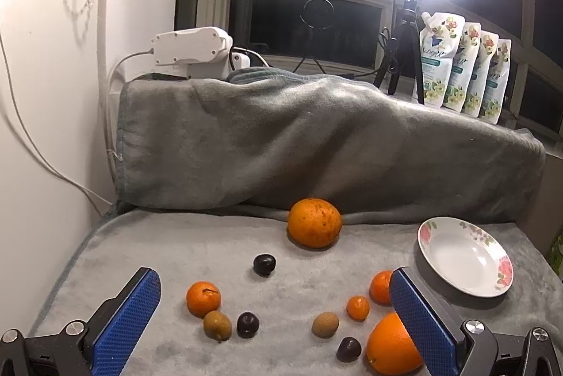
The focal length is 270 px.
Of the tangerine and the bright orange at pixel (392,346), the more distant from the viewpoint is the tangerine.
The direct distance between the bright orange at pixel (392,346) and the tangerine at pixel (202,298) works out to 18.7 cm.
The real width of the big speckled orange at pixel (315,222) is roughly 7.4 cm.
Seen from the camera, the big speckled orange at pixel (315,222) lies at a depth of 34.7 cm.
